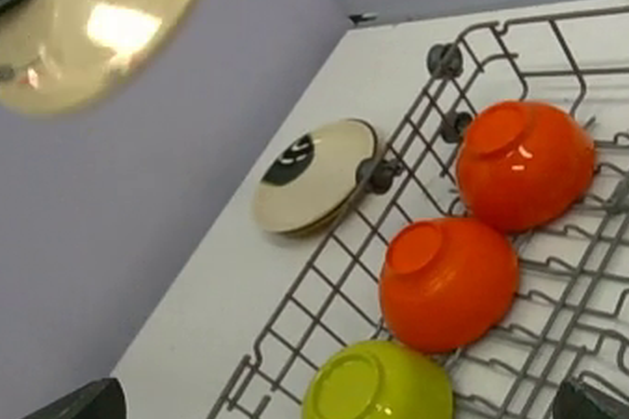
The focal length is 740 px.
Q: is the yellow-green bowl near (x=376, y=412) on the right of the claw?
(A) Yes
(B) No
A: (A)
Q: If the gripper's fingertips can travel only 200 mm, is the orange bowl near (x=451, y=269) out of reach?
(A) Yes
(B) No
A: (A)
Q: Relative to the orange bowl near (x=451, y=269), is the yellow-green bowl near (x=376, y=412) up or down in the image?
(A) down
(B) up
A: (A)
